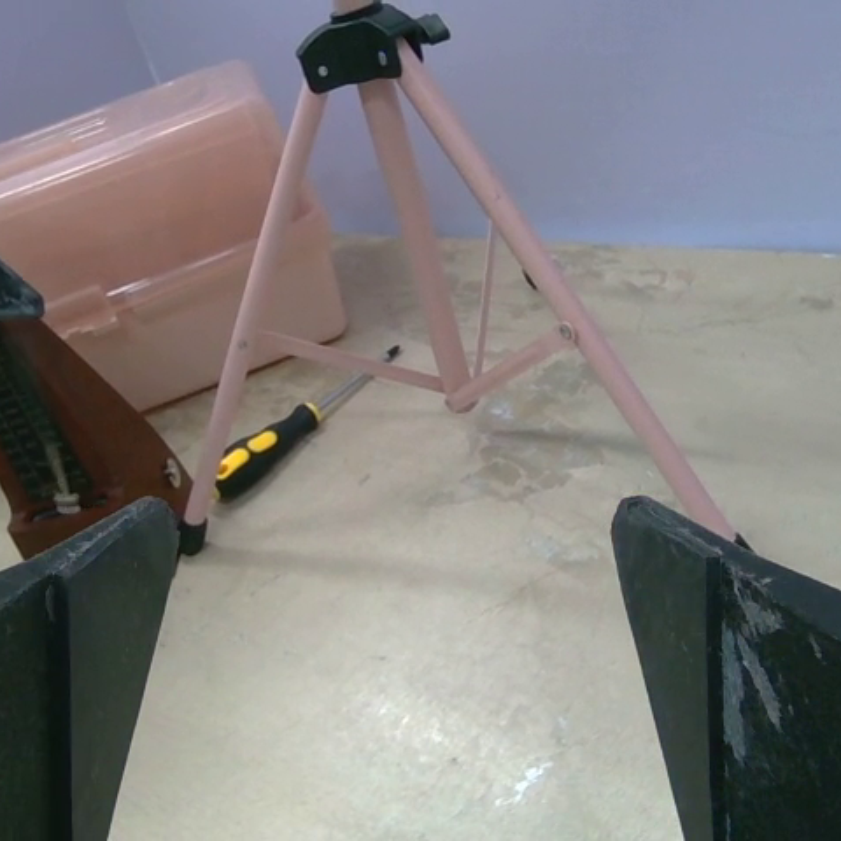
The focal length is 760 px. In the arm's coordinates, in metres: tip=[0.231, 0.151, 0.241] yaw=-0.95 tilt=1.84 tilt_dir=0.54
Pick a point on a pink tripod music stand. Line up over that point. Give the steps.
Pink tripod music stand: at (363, 51)
Going straight down, the gripper lands: below the image
Gap right in the image ≈ -0.005 m
Gap up in the image ≈ 0.275 m
Image right, in the arm's axes = (cos(yaw), sin(yaw)) = (cos(-0.95), sin(-0.95)) = (0.582, -0.813)
Image up, in the arm's axes = (-sin(yaw), cos(yaw)) = (0.813, 0.582)
Move = gap right · image right + gap up · image up = -0.005 · (0.582, -0.813) + 0.275 · (0.813, 0.582) = (0.221, 0.164) m
Target = tip + move = (0.231, 0.151) + (0.221, 0.164) = (0.452, 0.315) m
Distance to move = √(0.221² + 0.164²) = 0.275 m
Lined up already (within 0.02 m)? 0.275 ≥ 0.02, so no
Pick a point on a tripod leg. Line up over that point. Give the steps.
Tripod leg: at (312, 104)
Going straight down, the gripper lands: below the image
Gap right in the image ≈ -0.036 m
Gap up in the image ≈ 0.285 m
Image right, in the arm's axes = (cos(yaw), sin(yaw)) = (cos(-0.95), sin(-0.95)) = (0.582, -0.813)
Image up, in the arm's axes = (-sin(yaw), cos(yaw)) = (0.813, 0.582)
Move = gap right · image right + gap up · image up = -0.036 · (0.582, -0.813) + 0.285 · (0.813, 0.582) = (0.211, 0.195) m
Target = tip + move = (0.231, 0.151) + (0.211, 0.195) = (0.442, 0.346) m
Distance to move = √(0.211² + 0.195²) = 0.287 m
Lined up already (within 0.02 m)? 0.287 ≥ 0.02, so no
